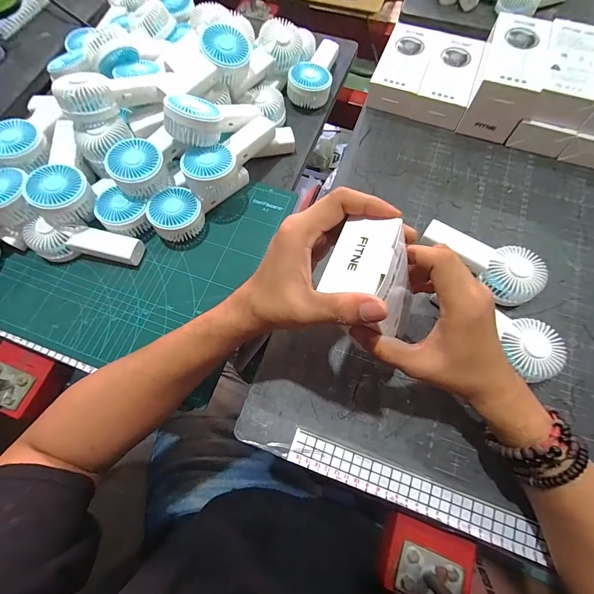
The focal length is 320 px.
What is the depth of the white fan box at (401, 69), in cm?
49.7
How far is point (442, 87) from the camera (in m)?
0.459
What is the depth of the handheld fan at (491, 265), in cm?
38.1
